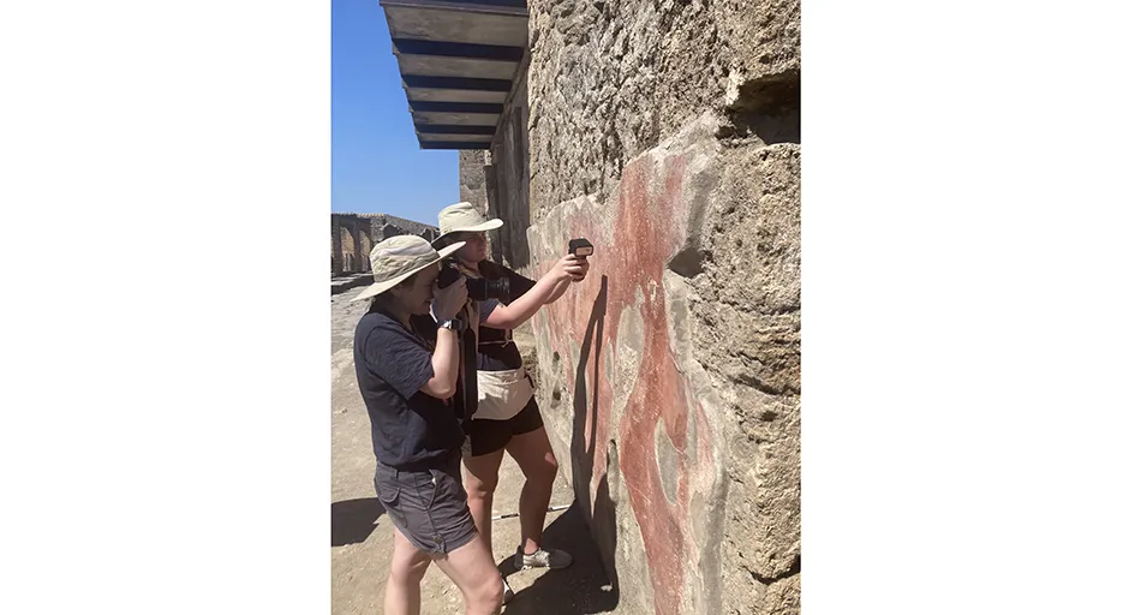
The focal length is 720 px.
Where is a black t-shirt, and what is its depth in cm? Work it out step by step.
Position in the image: (401, 395)
Edges: (369, 312), (429, 466)
Size in pixels = √((429 - 369)² + (466 - 312)²) = 165 px
Real size ≈ 52.0 cm
Depth = focal length × real size / size in pixels = 720 × 52.0 / 165 = 226.9 cm
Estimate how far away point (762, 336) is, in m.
1.558
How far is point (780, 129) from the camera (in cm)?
158.4
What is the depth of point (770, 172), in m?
1.519
